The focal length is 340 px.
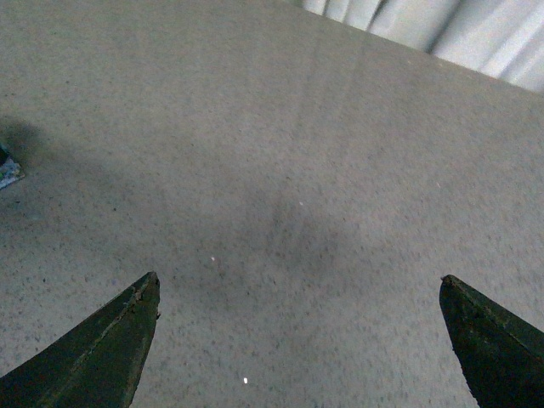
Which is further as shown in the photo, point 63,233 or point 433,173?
point 433,173

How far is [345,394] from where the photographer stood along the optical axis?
10.15 inches

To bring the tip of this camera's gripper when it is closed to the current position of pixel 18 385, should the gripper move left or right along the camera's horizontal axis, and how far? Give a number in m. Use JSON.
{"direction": "left", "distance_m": 0.053}

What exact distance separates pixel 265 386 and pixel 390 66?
44.4 cm

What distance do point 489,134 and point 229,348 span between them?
0.411 m

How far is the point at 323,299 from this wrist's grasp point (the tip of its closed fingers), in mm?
205

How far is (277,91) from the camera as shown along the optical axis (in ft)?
1.394

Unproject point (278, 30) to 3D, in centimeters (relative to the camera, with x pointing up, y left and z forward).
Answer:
(26.1, -0.9, 49.4)

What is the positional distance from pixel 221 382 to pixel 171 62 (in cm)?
37.4

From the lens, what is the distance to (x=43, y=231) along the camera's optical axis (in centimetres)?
29.3

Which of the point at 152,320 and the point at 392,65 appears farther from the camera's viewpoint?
the point at 392,65

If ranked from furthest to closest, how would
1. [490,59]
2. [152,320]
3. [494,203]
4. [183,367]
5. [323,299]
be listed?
[490,59] > [494,203] > [323,299] > [183,367] > [152,320]

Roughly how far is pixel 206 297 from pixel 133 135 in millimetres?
196

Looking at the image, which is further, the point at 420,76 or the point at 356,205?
the point at 420,76

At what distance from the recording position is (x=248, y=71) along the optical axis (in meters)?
0.437

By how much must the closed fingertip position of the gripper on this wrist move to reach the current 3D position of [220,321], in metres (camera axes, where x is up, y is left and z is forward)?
(-0.069, 0.050, 0.173)

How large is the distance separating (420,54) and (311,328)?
1.460 ft

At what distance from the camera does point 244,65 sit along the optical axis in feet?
1.455

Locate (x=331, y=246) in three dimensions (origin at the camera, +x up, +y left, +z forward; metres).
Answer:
(-0.036, -0.057, 0.321)

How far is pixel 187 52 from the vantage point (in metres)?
0.443

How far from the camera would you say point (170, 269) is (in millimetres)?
290

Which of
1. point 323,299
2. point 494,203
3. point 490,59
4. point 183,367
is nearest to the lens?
point 183,367

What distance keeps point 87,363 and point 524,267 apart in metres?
0.396

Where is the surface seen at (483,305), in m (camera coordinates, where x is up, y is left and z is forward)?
(-0.024, -0.052, 0.083)

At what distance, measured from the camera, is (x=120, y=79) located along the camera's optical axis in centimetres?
40.2

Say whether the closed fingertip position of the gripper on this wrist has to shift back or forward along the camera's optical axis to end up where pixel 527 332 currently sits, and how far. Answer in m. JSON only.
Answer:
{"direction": "back", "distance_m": 0.026}

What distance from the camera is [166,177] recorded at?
338mm
